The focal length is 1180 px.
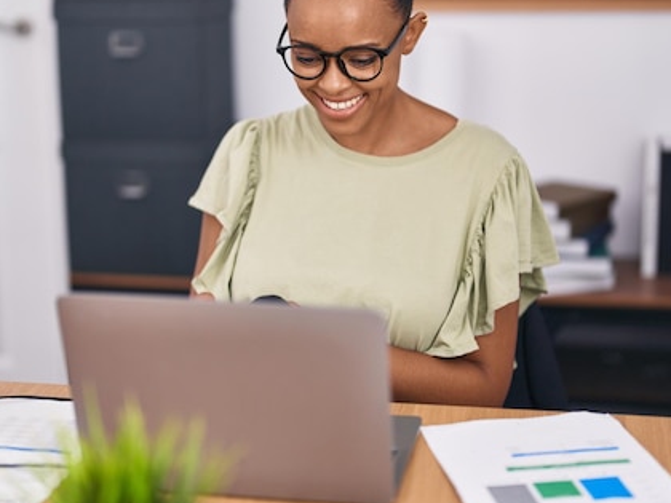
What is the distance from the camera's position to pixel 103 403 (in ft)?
3.97

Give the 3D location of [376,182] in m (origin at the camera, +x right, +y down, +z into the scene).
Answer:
(0.06, -0.10, 1.80)

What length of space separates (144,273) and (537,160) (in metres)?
1.02

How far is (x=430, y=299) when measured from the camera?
1726mm

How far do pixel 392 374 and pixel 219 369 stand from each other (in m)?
0.52

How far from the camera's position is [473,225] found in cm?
175

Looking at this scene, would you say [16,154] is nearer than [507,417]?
No

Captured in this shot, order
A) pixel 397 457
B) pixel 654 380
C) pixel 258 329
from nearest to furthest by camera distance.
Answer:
pixel 258 329, pixel 397 457, pixel 654 380

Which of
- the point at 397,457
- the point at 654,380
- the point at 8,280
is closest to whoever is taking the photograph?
the point at 397,457

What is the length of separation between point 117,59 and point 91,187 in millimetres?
327

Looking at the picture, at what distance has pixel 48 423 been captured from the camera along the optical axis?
4.77ft

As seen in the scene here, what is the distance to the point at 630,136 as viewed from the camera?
2906 millimetres

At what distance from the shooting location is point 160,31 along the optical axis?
2822mm

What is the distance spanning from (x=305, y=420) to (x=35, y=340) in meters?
2.19

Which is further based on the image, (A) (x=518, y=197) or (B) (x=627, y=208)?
(B) (x=627, y=208)

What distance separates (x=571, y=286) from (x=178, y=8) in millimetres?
1124

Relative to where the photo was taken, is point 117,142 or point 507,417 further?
point 117,142

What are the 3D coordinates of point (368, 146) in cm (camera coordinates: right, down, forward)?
(5, -16, 182)

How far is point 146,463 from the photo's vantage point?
857mm

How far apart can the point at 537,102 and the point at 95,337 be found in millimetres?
1952

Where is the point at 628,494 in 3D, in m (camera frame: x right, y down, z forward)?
(0.31, 0.26, 1.26)

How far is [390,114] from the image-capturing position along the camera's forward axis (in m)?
1.81

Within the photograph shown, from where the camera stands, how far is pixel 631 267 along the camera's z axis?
285 centimetres
